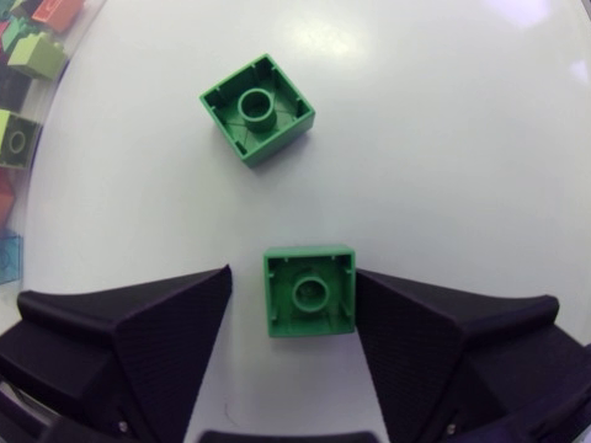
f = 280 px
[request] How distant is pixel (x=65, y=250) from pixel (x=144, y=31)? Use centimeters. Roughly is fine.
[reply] approximately 13 centimeters
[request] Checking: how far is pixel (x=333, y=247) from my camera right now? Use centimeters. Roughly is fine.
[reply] approximately 10 centimeters
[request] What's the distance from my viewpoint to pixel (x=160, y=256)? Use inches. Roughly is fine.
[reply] approximately 5 inches
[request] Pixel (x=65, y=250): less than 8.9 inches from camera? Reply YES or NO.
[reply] YES
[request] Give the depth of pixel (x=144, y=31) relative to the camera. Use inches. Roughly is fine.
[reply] approximately 4 inches
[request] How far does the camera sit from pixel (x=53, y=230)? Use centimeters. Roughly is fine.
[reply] approximately 12 centimeters
